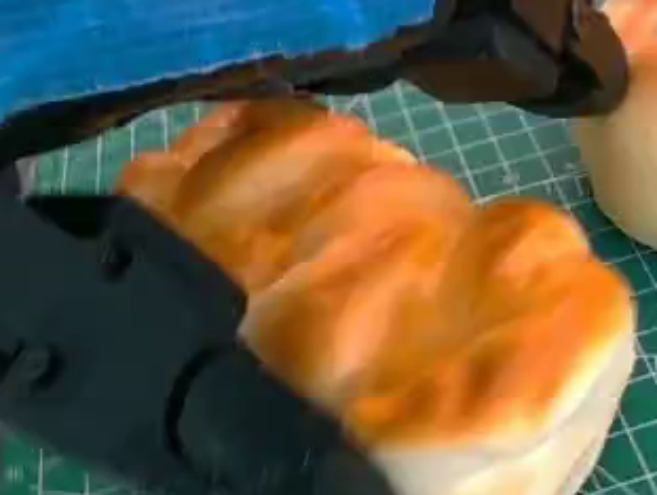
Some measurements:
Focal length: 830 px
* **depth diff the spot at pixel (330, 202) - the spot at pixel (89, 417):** 0.05 meters
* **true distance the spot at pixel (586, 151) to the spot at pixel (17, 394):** 0.14 meters
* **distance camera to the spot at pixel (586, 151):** 0.18 meters
